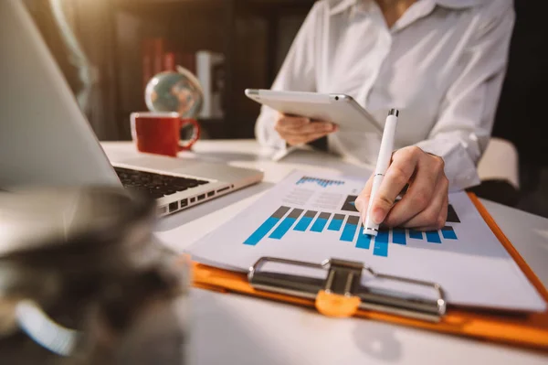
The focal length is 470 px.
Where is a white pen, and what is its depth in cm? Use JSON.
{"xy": [381, 167], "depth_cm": 39.4}
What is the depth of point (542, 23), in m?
0.945
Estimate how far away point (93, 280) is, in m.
0.195
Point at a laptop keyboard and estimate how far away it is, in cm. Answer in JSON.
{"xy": [155, 182], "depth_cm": 46.9}
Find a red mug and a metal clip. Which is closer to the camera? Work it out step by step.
Red mug: at (162, 133), depth ≈ 66.1 cm
Metal clip: at (352, 286), depth ≈ 28.6 cm
Comparison: 28.6 < 66.1
Closer: metal clip
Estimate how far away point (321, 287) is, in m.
0.287
